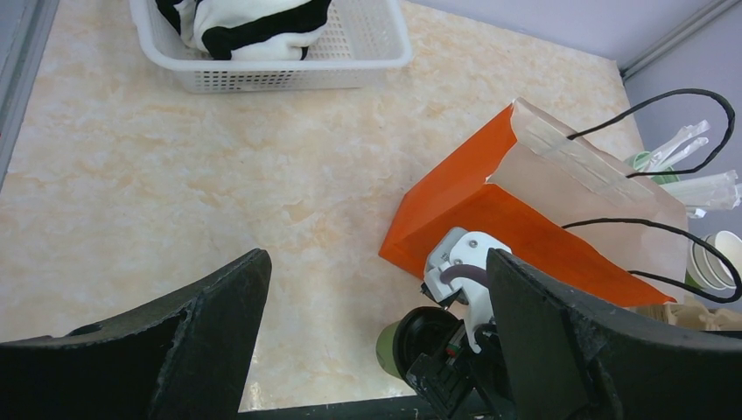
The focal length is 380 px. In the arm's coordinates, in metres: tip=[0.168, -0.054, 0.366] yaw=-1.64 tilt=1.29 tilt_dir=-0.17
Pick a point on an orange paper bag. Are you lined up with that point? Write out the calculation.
Orange paper bag: pixel (524, 181)
Going straight down, the gripper lands at: (276, 332)
Offset right in the picture ≈ 0.242 m
Offset up in the picture ≈ 0.161 m
Picture right, in the arm's axes = (cos(yaw), sin(yaw)) = (cos(-1.64), sin(-1.64)) = (-0.069, -0.998)
Picture up, in the arm's axes = (-sin(yaw), cos(yaw)) = (0.998, -0.069)
Move = offset right · picture right + offset up · picture up = 0.242 · (-0.069, -0.998) + 0.161 · (0.998, -0.069) = (0.144, -0.253) m
New position = tip + move = (0.168, -0.054) + (0.144, -0.253) = (0.312, -0.307) m
Distance to move = √(0.144² + (-0.253)²) = 0.291 m
Lined up (within 0.02 m)? 0.291 ≥ 0.02, so no
